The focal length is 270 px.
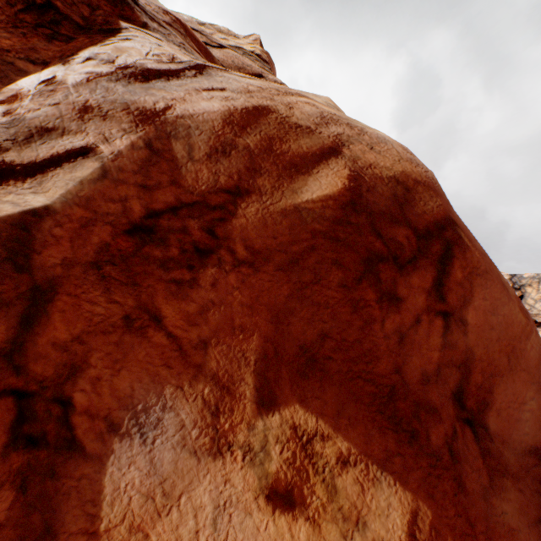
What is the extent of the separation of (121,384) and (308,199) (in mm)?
3139

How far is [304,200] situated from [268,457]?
310 centimetres

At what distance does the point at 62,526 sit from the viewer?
2.20 meters

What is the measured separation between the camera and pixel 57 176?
326cm

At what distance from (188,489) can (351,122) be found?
589 centimetres

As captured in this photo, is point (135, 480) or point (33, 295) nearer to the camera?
point (135, 480)

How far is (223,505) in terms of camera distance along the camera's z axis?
8.14 feet

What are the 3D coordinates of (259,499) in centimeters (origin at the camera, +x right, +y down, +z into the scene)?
(-11, 217, 257)

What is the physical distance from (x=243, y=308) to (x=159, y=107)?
10.7 feet

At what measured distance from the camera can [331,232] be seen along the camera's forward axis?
3723mm

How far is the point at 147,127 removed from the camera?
3809mm

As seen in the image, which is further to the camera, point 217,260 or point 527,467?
point 527,467

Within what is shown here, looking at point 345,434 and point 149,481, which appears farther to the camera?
point 345,434

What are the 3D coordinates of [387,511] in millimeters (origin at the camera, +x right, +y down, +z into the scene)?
(1223, 2521, 2826)

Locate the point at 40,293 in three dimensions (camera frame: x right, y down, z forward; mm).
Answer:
(-2337, 237, 2754)

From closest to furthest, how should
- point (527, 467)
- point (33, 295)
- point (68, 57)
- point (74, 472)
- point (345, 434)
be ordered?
point (74, 472), point (33, 295), point (345, 434), point (527, 467), point (68, 57)

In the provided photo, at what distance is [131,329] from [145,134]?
266cm

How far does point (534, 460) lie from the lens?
13.2 feet

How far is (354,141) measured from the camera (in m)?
4.49

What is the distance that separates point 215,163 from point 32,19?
5253 mm

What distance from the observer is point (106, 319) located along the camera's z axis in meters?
2.88

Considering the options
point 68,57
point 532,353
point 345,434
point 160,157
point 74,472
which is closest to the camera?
point 74,472

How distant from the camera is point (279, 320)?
3.43 m
